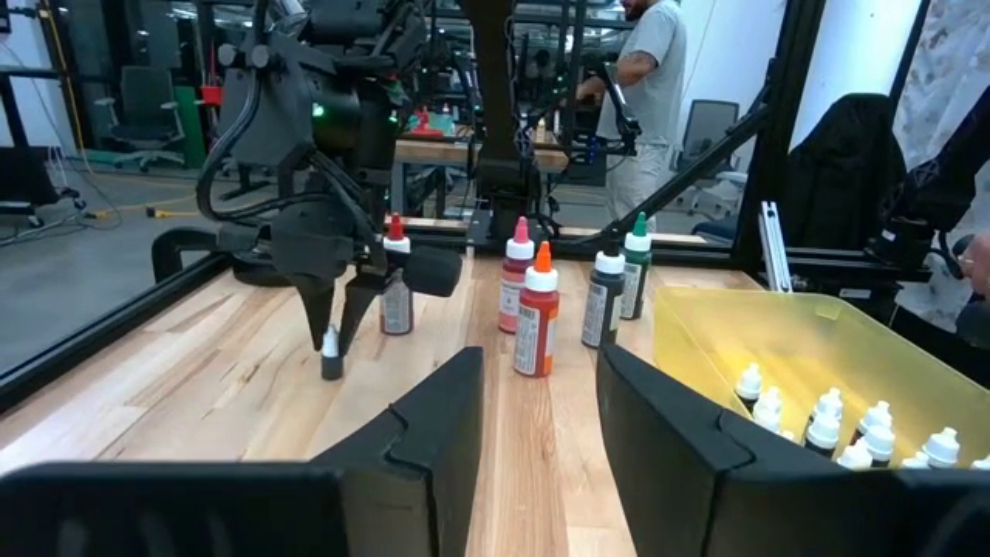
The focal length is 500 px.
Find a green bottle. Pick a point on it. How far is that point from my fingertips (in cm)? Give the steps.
Where the fingertips would meet: pixel (545, 370), depth: about 11.0 cm
Green bottle: pixel (638, 245), depth: about 54.6 cm
Ahead = object depth - fingertip depth = 54.6 - 11.0 = 43.6 cm
Right of the fingertips: about 14.1 cm
Down from the fingertips: about -6.0 cm
Straight-line distance = sqrt(ahead^2 + right^2 + down^2) = sqrt(43.6^2 + 14.1^2 + (-6.0)^2) = 46.2 cm
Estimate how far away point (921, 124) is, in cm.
248.7
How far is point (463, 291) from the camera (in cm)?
62.2
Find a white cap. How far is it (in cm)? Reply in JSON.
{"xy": [947, 457], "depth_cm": 29.7}
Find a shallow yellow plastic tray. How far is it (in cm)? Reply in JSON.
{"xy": [820, 347], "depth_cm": 48.9}
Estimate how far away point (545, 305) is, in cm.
42.5
